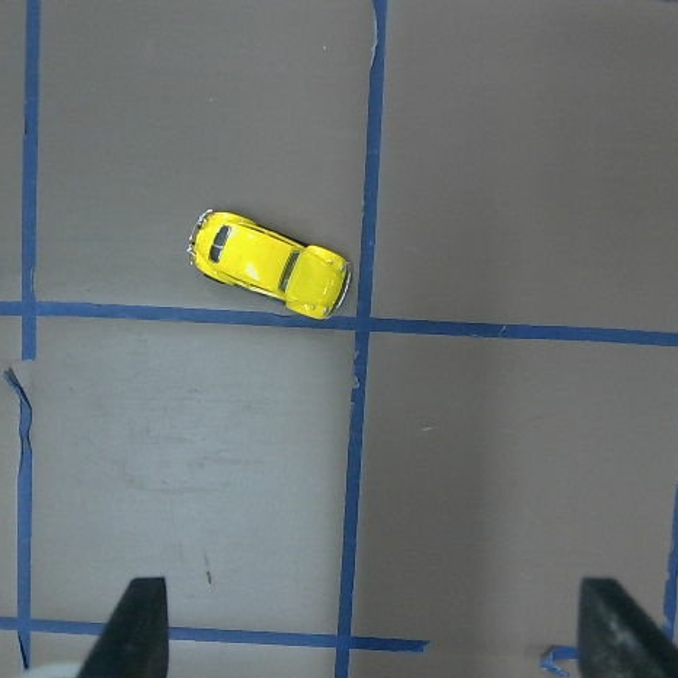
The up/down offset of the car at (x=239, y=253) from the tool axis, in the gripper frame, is 3.6 in up.
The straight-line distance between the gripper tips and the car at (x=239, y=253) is 12.5 in.
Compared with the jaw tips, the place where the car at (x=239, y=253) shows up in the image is higher.
